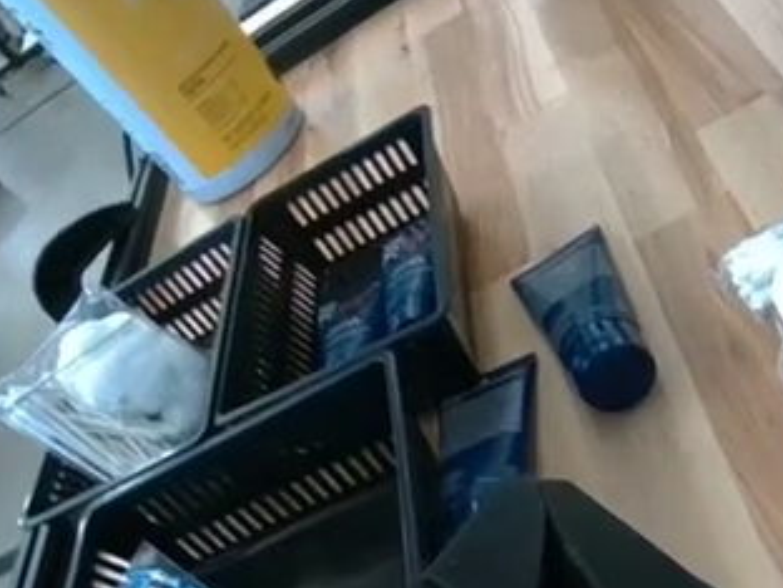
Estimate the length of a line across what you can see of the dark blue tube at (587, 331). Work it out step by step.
Physical size ≈ 3.1 cm
Opposite edges: (557, 350), (630, 306)
Apparent size = √((630 − 557)² + (350 − 306)²) = 85 px
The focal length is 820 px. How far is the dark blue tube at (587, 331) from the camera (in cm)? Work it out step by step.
Depth = focal length × physical size / apparent size = 820 × 3.1 / 85 = 29.9 cm
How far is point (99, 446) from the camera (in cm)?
38.9
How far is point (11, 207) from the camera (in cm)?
393.8
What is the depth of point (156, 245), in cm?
60.1
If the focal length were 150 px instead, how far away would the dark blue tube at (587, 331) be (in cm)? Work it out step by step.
Depth = focal length × physical size / apparent size = 150 × 3.1 / 85 = 5.5 cm
